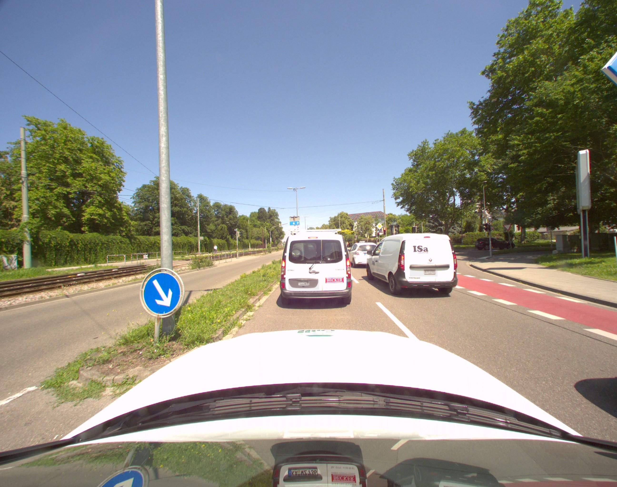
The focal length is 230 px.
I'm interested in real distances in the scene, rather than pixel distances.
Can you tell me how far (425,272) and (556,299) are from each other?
3217 mm

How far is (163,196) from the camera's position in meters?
41.3

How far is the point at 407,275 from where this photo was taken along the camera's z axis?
20.5 ft

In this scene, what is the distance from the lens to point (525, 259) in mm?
15502

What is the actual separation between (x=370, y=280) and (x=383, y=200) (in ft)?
113

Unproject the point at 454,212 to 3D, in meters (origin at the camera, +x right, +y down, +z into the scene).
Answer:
(23.03, -4.81, 37.50)

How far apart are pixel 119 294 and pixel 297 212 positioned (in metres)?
22.8

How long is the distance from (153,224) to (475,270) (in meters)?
53.7

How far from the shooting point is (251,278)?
8804 millimetres

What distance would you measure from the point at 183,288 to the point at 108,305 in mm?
5003

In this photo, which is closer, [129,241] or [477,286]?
[477,286]

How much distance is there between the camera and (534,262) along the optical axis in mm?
13022

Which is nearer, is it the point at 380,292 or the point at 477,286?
the point at 380,292

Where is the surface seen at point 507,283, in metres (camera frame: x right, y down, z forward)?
(6.82, 1.44, 8.11)

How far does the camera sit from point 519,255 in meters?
19.1

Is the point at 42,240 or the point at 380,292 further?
the point at 42,240

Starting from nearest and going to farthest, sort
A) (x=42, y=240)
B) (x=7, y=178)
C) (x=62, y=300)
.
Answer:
1. (x=62, y=300)
2. (x=42, y=240)
3. (x=7, y=178)

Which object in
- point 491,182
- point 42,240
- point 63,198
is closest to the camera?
point 42,240

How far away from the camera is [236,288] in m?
7.08

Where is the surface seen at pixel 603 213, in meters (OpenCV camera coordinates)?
(21.65, -2.07, 17.20)

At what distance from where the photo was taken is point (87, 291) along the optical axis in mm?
8274

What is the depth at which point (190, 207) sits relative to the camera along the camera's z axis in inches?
1786

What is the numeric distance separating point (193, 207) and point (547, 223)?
48065mm
